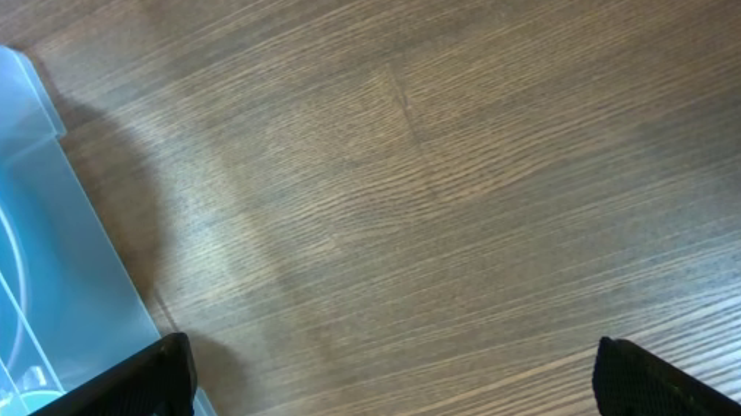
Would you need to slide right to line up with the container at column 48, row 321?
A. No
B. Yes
A
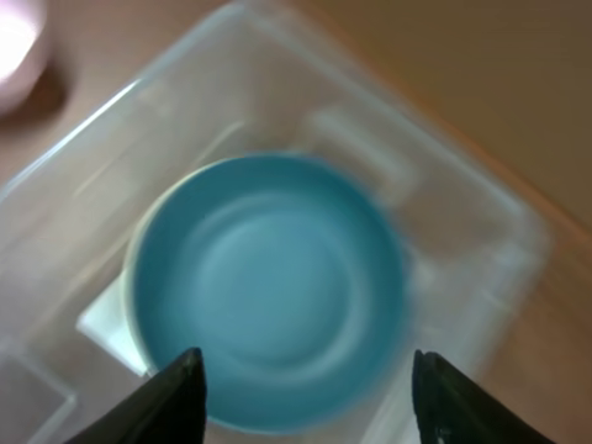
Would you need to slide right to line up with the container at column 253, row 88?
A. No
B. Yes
A
